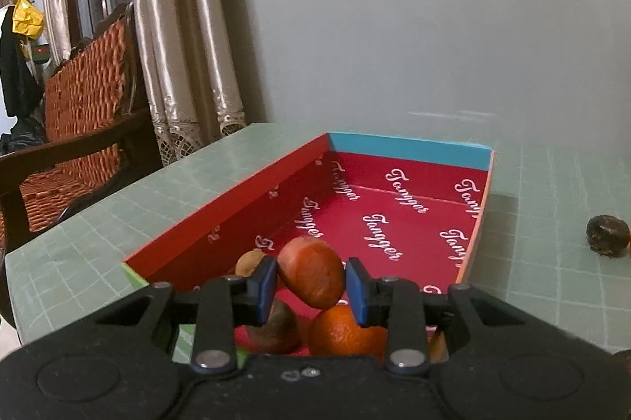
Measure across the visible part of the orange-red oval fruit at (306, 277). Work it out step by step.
Physical size ~ 2.3 cm
Edges: (292, 292), (333, 251)
Size in the image = sqrt((333 - 292)**2 + (292 - 251)**2) = 58 px
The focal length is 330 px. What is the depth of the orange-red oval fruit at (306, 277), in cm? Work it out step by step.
Distance from the camera = focal length * physical size / size in the image = 330 * 2.3 / 58 = 13.1 cm
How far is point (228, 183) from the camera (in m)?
0.393
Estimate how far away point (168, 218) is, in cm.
33.2
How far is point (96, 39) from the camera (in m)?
0.883
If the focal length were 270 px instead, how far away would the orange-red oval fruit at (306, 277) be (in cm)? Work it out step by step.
Distance from the camera = focal length * physical size / size in the image = 270 * 2.3 / 58 = 10.7 cm
